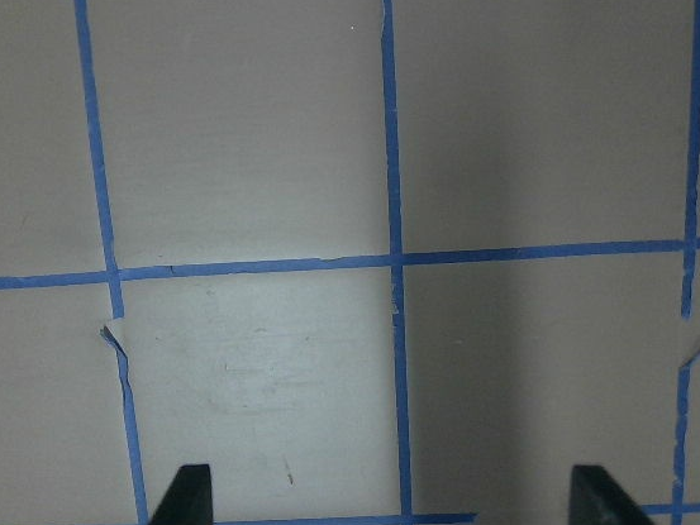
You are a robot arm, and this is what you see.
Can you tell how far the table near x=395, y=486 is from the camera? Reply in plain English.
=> The table near x=395, y=486 sits 52.8 cm from the camera.
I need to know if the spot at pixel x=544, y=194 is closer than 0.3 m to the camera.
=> No.
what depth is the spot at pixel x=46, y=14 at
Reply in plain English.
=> Relative to the camera, the spot at pixel x=46, y=14 sits at a depth of 46.4 cm.
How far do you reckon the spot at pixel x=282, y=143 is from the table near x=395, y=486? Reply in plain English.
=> A straight line from the spot at pixel x=282, y=143 to the table near x=395, y=486 would be 31.9 cm long.
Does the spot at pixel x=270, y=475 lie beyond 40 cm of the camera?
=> Yes.
